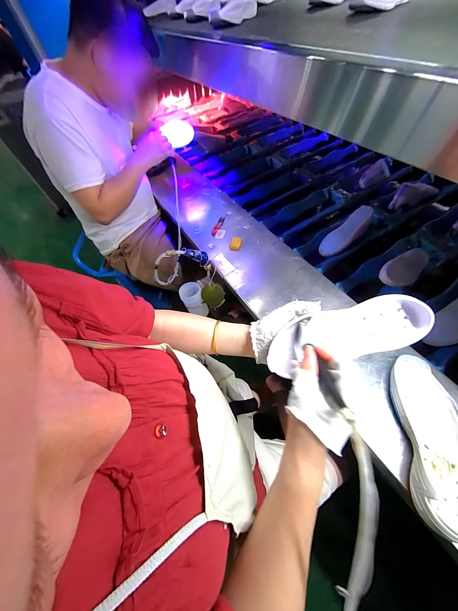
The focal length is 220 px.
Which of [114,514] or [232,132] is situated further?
[232,132]

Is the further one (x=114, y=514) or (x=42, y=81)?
(x=42, y=81)

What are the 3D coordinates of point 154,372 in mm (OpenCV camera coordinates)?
(-84, 76, 249)

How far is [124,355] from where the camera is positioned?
249 mm

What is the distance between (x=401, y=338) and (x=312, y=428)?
0.194 meters

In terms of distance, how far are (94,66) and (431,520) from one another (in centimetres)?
132.2

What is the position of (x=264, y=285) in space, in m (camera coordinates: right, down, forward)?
(0.108, -0.061, 0.672)

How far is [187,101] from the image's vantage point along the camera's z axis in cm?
174.5

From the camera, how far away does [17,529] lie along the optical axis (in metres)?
0.071

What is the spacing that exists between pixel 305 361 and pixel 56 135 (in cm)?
88.7

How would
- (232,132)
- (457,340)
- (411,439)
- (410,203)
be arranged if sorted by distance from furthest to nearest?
1. (232,132)
2. (410,203)
3. (457,340)
4. (411,439)

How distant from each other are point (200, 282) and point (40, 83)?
70.7 centimetres

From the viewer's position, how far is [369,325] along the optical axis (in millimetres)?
327

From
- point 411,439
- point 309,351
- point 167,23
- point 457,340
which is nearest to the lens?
point 309,351

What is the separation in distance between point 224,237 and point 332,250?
377mm

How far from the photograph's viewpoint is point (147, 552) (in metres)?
0.151

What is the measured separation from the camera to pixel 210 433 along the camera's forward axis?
243 millimetres

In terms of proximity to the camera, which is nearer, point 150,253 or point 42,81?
point 42,81

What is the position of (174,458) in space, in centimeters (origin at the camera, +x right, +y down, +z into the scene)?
(-5.1, 14.4, 20.8)

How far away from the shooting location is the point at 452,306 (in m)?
0.581

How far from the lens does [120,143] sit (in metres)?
0.845

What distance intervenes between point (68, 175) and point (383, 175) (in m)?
1.130

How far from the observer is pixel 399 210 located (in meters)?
0.901
